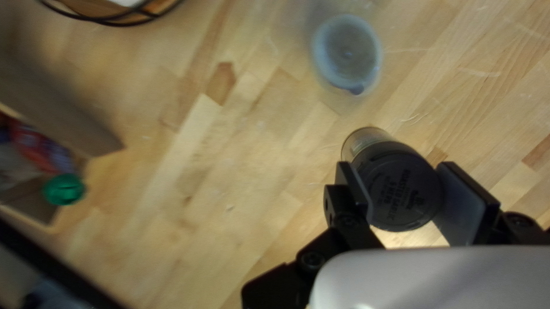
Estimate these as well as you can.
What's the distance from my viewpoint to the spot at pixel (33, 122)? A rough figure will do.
It's 12 in away.
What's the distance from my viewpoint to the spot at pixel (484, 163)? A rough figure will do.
It's 12 in away.
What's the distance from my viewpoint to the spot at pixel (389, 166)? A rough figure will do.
It's 6 in away.
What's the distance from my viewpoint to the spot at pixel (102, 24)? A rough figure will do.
It's 14 in away.
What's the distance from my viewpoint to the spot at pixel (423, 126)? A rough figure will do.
It's 12 in away.
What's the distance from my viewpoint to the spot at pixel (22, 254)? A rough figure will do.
It's 18 in away.
